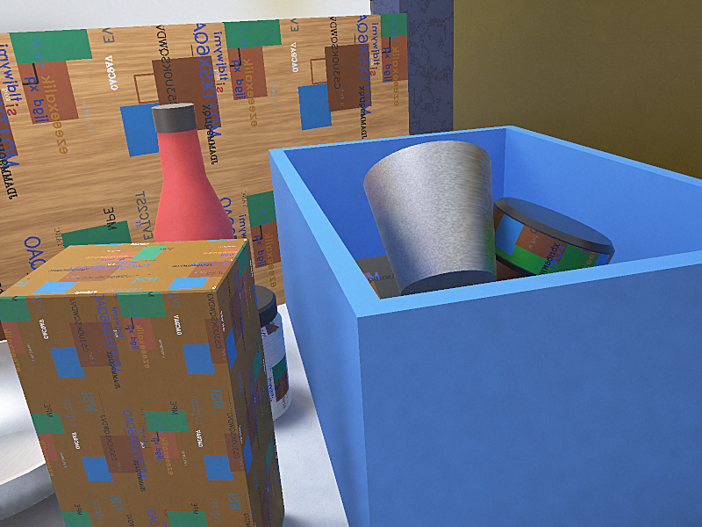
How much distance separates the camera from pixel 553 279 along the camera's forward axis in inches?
9.82

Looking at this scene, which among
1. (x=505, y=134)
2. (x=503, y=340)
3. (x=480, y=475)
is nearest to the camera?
(x=503, y=340)

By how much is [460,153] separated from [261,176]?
2.093ft

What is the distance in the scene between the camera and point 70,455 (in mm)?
270

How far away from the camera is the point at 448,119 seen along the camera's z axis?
8.482 feet

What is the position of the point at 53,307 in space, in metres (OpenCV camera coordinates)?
(-0.123, 0.018, 0.241)

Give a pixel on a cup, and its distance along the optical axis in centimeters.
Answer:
[435,215], 34.5 centimeters

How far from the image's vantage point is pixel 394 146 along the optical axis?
0.587 meters

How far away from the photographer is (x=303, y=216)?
14.20 inches

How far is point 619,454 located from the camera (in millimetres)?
287

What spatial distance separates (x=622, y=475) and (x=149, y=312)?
9.56 inches

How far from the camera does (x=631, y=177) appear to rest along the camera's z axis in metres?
0.428

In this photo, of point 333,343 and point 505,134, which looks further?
point 505,134

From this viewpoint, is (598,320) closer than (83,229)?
Yes

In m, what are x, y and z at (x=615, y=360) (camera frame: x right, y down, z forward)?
(0.121, 0.044, 0.265)

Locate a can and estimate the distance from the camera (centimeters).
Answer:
(545, 240), 35.8 centimeters

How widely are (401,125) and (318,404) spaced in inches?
29.28

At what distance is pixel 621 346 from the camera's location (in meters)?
0.263

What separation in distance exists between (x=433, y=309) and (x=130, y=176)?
718 mm
